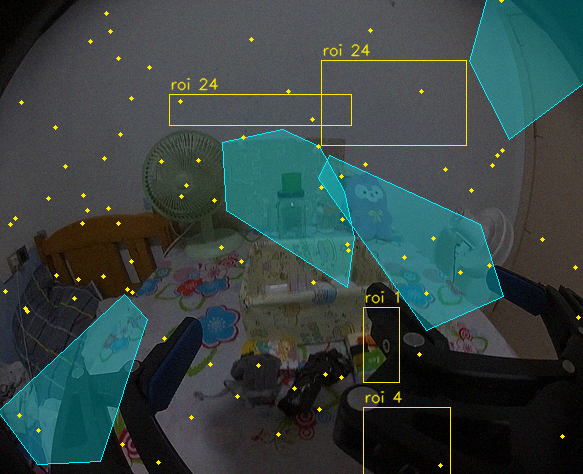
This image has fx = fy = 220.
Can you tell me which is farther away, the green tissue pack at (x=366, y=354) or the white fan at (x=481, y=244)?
Probably the white fan.
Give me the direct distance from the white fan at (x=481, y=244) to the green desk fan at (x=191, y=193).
About 915 millimetres, straight-line.
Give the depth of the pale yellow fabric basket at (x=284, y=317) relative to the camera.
263 millimetres from the camera.
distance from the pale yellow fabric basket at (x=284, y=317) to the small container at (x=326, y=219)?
Just about 431 millimetres.
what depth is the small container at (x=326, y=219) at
I'd say 641 millimetres.
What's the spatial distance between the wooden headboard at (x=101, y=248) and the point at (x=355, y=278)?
They're about 903 millimetres apart.
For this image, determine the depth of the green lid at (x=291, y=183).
It's about 540 millimetres away.
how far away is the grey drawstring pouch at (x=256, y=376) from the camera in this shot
Around 211 millimetres.
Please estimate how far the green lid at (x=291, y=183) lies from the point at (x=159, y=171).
Approximately 319 millimetres.
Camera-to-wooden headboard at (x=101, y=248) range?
Roughly 641 millimetres.
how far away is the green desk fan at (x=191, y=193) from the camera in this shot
It's 430 millimetres away.
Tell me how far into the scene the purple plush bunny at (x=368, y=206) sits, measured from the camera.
Close to 592 millimetres.
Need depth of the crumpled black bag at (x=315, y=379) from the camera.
About 211 millimetres.
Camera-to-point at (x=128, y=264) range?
Close to 709 millimetres.
